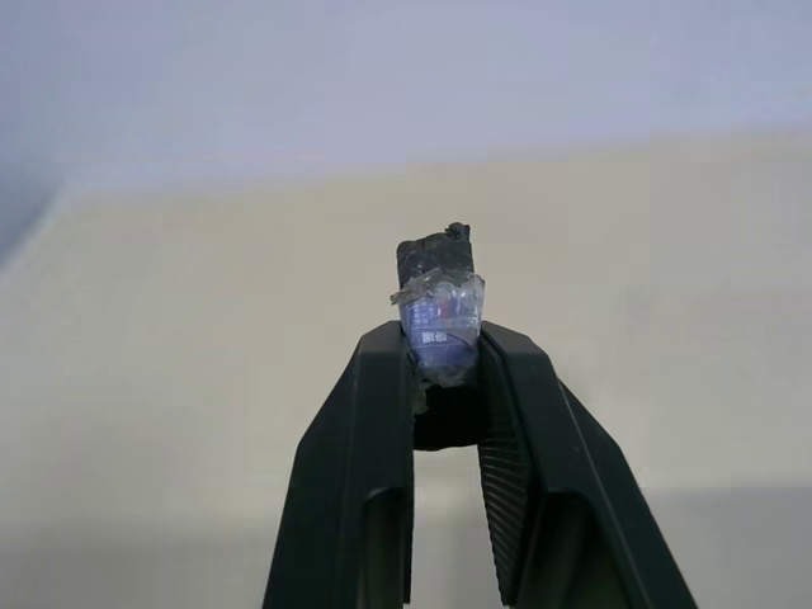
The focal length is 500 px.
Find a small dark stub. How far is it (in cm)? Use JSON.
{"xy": [437, 261], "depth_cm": 9.4}
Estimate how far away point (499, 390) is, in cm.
7.4
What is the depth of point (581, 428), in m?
0.067
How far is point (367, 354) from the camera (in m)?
0.079
